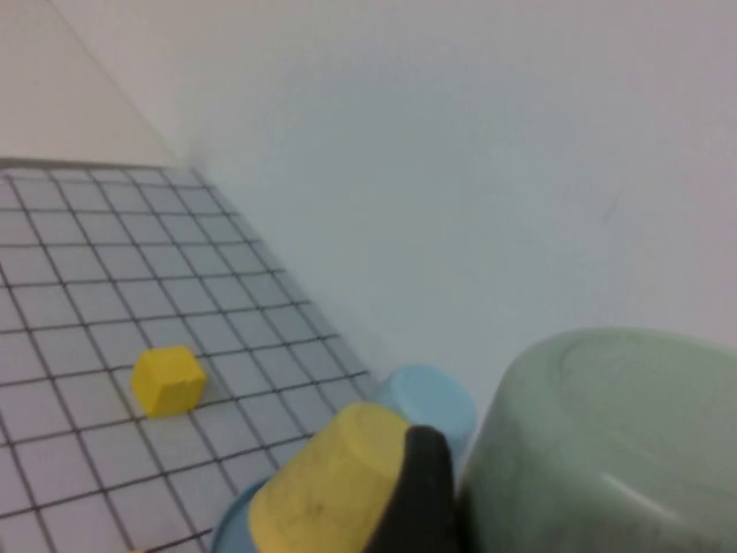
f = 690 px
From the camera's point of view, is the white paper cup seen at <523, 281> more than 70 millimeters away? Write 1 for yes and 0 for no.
There isn't a white paper cup in this view.
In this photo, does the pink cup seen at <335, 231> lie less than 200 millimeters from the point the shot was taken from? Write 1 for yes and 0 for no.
I can't answer that: there isn't a pink cup in the photo.
Find the depth of the spot at <516, 72>. Answer in mm. Reply in plain English.
It's about 478 millimeters away.
